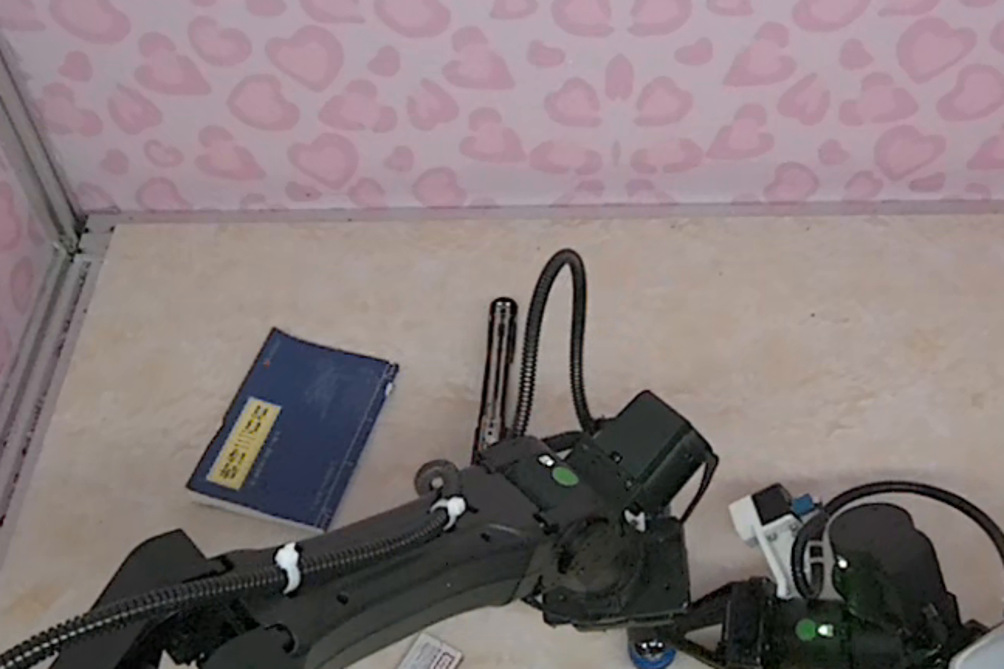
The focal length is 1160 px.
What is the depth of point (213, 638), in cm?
50.4
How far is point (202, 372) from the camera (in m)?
1.099
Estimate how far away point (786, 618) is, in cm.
83.3
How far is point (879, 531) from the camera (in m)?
0.772
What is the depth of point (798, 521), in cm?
88.7
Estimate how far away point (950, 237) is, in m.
1.219
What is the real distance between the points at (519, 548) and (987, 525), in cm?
42.7
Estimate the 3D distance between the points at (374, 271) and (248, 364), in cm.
17.2
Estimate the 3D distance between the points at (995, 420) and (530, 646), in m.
0.480
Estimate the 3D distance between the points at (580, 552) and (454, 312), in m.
0.549
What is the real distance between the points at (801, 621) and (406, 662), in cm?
30.7
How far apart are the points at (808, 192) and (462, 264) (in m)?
0.383
